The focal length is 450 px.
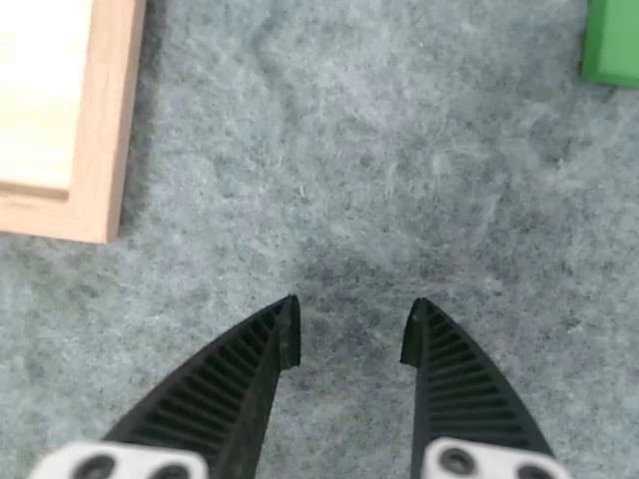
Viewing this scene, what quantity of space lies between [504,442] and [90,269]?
11.4cm

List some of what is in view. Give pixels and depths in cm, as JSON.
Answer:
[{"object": "green square", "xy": [610, 40], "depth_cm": 13.2}]

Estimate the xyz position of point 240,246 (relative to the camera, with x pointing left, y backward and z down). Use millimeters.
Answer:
(22, -136, 4)

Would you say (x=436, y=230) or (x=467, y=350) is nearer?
(x=467, y=350)

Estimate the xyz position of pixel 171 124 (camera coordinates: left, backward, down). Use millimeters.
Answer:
(41, -131, -32)

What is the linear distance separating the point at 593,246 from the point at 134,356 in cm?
14.7

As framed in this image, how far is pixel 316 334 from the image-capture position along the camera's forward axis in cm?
14.0

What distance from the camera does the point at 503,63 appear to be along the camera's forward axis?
0.14 metres

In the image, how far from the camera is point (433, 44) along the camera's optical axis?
0.453 feet

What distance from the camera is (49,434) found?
0.13 meters

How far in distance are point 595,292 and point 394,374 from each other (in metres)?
0.07

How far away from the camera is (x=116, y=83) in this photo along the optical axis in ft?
0.39

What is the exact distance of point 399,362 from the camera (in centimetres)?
14.3

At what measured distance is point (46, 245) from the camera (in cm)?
13.0

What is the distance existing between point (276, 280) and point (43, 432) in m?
0.08

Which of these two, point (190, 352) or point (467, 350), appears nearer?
point (467, 350)

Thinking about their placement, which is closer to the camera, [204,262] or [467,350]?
[467,350]

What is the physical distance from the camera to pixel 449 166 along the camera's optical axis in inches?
5.50
